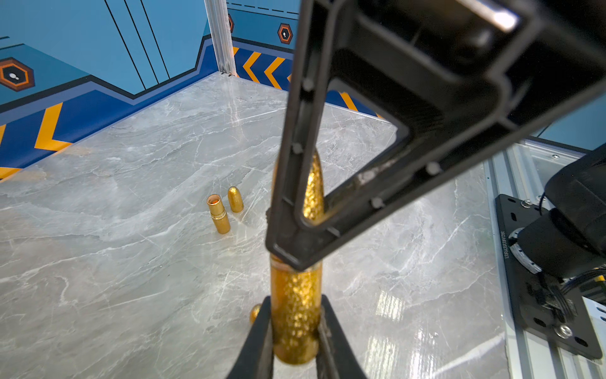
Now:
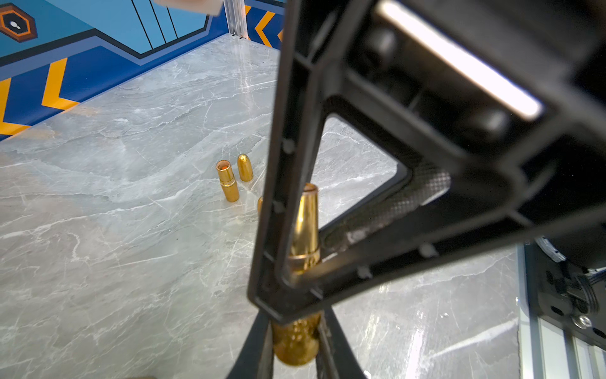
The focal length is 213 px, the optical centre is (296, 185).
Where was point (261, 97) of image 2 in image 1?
[250, 130]
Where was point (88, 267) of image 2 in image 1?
[77, 311]
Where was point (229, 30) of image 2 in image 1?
[219, 69]
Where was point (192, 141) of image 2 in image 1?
[183, 175]
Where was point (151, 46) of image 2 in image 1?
[145, 87]
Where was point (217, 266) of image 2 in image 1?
[209, 300]
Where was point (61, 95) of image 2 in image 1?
[54, 137]
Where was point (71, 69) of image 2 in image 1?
[66, 112]
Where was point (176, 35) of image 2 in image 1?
[168, 76]
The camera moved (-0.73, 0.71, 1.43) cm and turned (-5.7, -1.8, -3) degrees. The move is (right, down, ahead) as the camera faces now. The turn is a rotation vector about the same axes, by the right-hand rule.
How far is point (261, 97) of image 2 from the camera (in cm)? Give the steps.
Same point in image 1: (250, 130)
Lens distortion: small
Without the rotation = (250, 130) rotated by (5.7, 1.8, 3) degrees = (259, 105)
Disparity in y = 105 - 97 = 8 px, too small to triangulate
Depth by eye: about 42.9 cm
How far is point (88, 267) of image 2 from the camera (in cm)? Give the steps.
Same point in image 1: (77, 311)
Lens distortion: small, but non-square pixels can throw off triangulation
Depth by eye: about 23.0 cm
